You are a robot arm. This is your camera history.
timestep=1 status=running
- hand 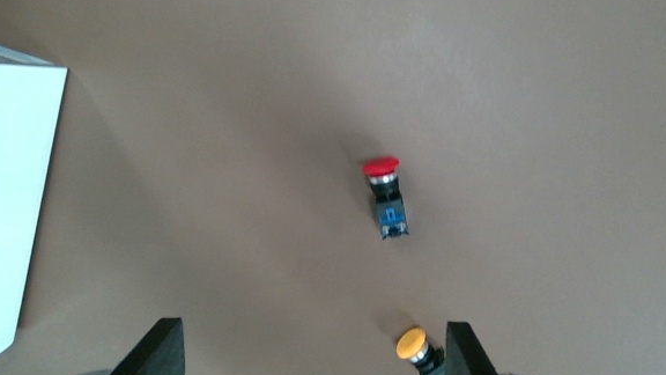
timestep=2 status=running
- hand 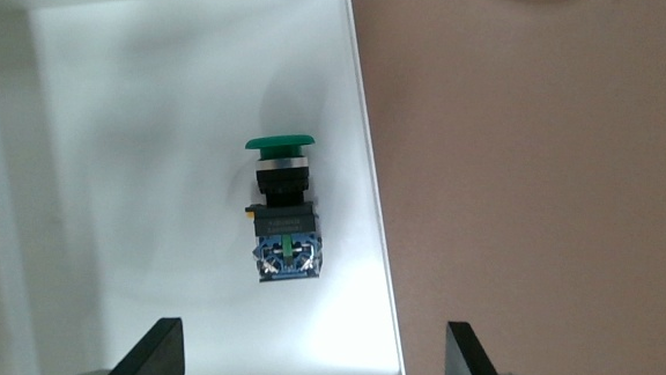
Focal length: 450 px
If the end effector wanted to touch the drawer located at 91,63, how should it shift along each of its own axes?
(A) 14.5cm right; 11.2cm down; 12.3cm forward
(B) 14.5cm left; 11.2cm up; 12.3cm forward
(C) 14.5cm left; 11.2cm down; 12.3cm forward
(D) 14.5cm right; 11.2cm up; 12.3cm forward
(B)
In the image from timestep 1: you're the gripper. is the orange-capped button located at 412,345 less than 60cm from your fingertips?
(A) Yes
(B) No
(A)
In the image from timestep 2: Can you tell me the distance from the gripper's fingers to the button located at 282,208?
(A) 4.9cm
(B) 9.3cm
(B)
